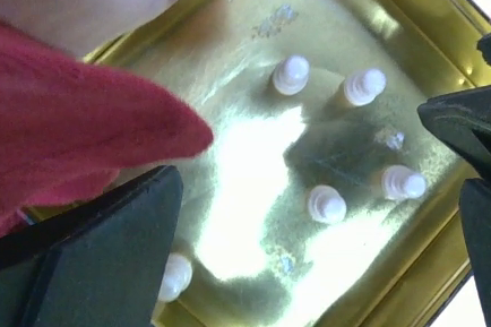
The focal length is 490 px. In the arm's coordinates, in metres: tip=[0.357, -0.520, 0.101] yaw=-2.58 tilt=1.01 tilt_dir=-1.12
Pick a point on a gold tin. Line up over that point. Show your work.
Gold tin: at (309, 301)
Where the gripper would land: (290, 181)
Gap right in the picture ~ 0.010 m
Gap up in the picture ~ -0.055 m
Picture right, in the arm's axes = (cos(yaw), sin(yaw)) = (cos(-2.58), sin(-2.58)) = (-0.846, -0.533)
Picture up, in the arm's axes = (-sin(yaw), cos(yaw)) = (0.533, -0.846)
Move = gap right * picture right + gap up * picture up = 0.010 * (-0.846, -0.533) + (-0.055) * (0.533, -0.846) = (-0.038, 0.041) m
Goal = tip + move = (0.357, -0.520) + (-0.038, 0.041) = (0.319, -0.479) m
Length of the move = sqrt((-0.038)**2 + 0.041**2) = 0.056 m
Lined up already (within 0.02 m)? 0.056 >= 0.02, so no
